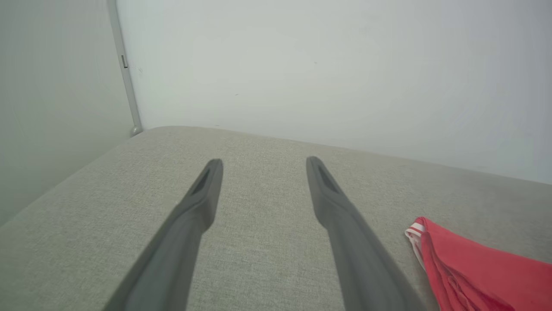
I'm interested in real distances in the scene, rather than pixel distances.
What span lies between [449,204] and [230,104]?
581mm

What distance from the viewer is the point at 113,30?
1.862ft

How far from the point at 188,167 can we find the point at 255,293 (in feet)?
0.742

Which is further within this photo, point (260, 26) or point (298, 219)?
point (260, 26)

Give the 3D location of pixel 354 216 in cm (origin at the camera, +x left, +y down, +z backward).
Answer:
(-2.7, 2.3, -7.1)

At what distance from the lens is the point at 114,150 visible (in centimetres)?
39.9

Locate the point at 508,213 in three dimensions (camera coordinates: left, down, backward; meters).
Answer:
(-0.383, 0.107, -0.325)

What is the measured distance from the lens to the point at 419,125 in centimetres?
60.3

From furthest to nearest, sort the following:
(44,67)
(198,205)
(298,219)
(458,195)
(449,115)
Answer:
(449,115) → (44,67) → (458,195) → (298,219) → (198,205)

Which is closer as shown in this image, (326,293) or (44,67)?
(326,293)

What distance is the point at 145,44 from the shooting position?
1.998 ft

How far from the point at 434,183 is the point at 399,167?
0.215 feet

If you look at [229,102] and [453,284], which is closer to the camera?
[453,284]

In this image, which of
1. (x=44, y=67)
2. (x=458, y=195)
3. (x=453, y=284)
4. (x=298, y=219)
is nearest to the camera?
(x=453, y=284)

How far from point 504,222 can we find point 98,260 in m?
0.539

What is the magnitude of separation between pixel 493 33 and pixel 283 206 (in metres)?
0.649

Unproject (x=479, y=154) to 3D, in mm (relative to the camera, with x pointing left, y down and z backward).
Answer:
(-619, 20, -617)

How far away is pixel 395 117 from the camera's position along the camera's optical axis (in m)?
0.602

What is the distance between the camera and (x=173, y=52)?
61.0 cm

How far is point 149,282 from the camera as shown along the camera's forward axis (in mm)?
52

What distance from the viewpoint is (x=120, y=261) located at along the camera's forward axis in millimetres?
207

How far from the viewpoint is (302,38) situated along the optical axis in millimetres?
545

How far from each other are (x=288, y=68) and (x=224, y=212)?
0.449m
